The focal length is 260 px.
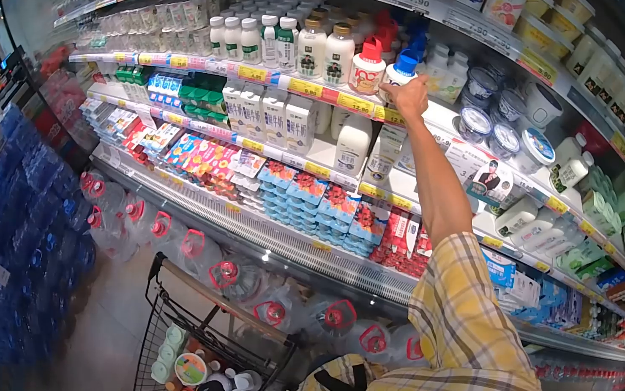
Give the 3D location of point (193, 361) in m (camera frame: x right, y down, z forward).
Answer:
(-0.396, 0.528, 0.652)

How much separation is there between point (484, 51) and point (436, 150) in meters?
0.580

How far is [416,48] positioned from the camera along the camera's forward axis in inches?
20.15

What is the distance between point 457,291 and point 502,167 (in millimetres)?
461

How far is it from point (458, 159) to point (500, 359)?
1.769ft

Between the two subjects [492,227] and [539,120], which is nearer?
[539,120]

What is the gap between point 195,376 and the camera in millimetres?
612

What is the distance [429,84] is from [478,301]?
0.559 metres

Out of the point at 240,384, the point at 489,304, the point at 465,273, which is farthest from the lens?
the point at 240,384

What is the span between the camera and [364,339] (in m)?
0.975

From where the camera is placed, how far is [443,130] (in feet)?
1.874

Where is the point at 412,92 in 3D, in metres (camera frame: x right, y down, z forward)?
(0.202, -0.214, 0.473)

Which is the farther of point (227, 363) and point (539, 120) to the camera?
point (227, 363)

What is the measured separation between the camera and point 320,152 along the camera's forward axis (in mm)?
899

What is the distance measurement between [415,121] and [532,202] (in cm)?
59.6

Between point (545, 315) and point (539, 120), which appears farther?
point (545, 315)

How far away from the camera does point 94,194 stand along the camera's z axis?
1233 millimetres

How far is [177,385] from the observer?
655mm

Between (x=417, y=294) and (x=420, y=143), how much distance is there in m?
0.247

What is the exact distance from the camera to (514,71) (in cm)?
59.4

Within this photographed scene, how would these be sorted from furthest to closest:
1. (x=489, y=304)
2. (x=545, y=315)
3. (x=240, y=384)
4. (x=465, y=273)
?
(x=545, y=315) → (x=240, y=384) → (x=465, y=273) → (x=489, y=304)

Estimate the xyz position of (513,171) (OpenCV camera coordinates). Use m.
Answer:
(0.529, -0.074, 0.532)

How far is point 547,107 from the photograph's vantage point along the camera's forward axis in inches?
17.28
